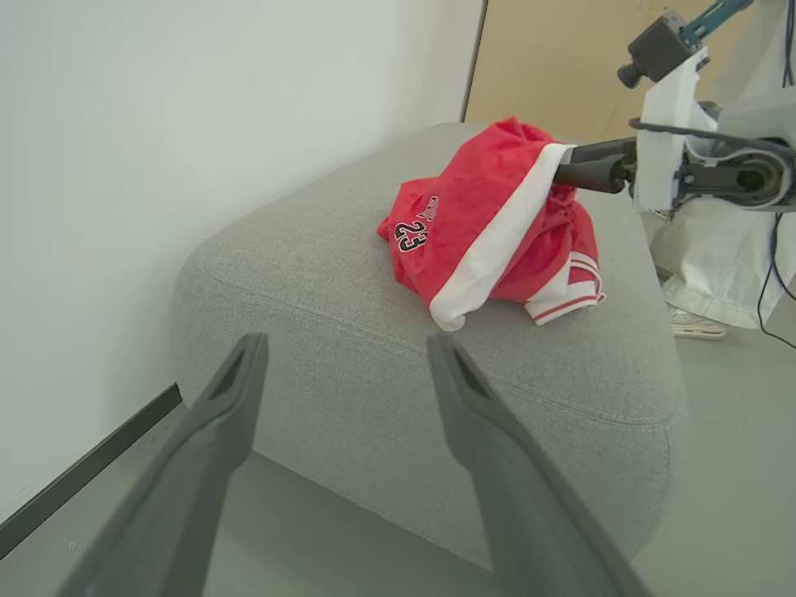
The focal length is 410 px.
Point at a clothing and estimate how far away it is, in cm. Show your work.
Position in the image: (487, 229)
Edge pixels: (391, 256), (581, 207)
Size in pixels = √((581 - 391)² + (256 - 207)²) = 196 px
True size ≈ 16.5 cm
Depth = focal length × true size / size in pixels = 410 × 16.5 / 196 = 34.5 cm
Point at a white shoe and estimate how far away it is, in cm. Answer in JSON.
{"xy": [690, 326], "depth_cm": 94.6}
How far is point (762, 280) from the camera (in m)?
0.808
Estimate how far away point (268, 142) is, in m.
0.661
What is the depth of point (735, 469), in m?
0.663
